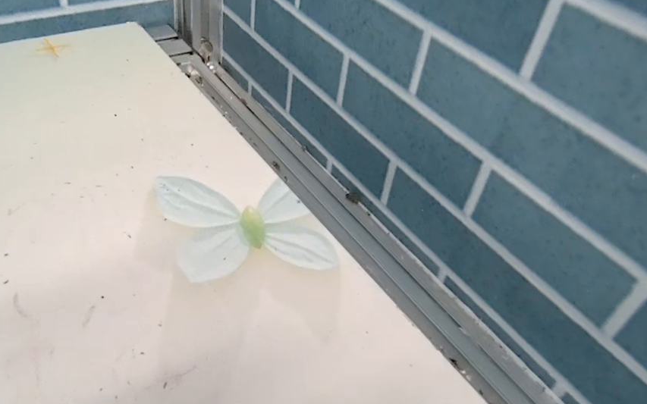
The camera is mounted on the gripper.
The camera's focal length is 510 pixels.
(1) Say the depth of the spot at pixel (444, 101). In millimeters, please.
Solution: 309 mm
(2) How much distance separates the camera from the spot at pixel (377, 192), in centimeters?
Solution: 38.2 cm
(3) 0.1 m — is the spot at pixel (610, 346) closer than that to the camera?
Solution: No
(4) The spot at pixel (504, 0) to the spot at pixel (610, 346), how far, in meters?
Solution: 0.167 m
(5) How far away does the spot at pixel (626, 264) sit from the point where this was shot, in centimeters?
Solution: 24.8 cm
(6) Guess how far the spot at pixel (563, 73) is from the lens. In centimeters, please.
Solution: 25.0 cm
